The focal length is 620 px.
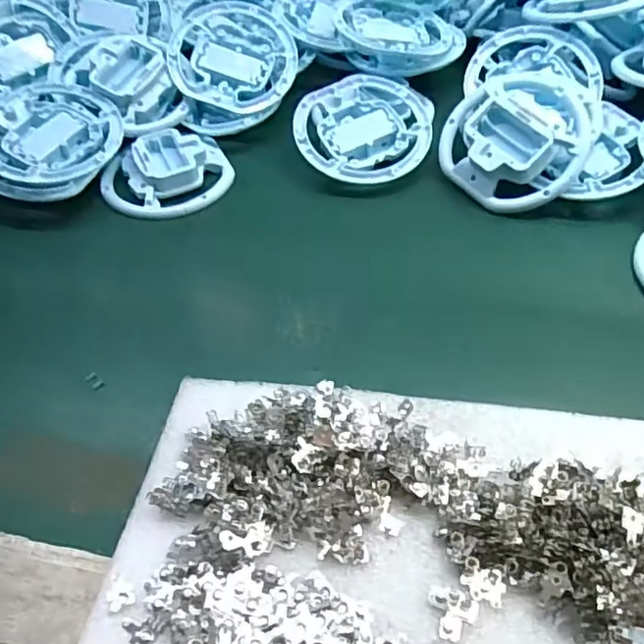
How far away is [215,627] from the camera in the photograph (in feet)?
0.852

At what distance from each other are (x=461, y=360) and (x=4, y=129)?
0.385 meters

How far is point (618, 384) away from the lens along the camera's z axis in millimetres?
372

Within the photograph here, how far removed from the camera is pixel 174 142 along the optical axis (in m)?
0.502

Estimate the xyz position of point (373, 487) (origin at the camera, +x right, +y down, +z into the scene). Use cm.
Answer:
(2.5, 8.0, 29.9)

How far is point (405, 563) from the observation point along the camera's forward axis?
28.3 centimetres

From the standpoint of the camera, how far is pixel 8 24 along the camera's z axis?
20.46 inches

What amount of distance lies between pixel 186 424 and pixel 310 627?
12.3cm

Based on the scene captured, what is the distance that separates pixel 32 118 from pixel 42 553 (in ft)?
1.141

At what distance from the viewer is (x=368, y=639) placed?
261mm

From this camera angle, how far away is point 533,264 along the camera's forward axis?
0.423m

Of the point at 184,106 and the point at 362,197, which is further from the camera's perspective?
the point at 184,106

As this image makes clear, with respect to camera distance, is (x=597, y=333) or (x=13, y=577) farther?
(x=597, y=333)

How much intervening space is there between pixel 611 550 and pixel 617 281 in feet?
0.651

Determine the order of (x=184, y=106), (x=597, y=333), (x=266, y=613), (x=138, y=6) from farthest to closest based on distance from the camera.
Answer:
(x=138, y=6)
(x=184, y=106)
(x=597, y=333)
(x=266, y=613)

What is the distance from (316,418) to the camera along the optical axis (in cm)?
31.6

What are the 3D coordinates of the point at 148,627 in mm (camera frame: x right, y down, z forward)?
(-74, 130, 262)

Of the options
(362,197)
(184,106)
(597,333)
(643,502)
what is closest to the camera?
(643,502)

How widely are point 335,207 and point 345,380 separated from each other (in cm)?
14.8

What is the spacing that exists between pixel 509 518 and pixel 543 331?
0.150 meters

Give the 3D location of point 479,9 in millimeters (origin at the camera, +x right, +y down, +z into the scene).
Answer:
(143, -284, 561)

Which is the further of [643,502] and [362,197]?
[362,197]

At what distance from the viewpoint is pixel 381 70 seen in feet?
1.787
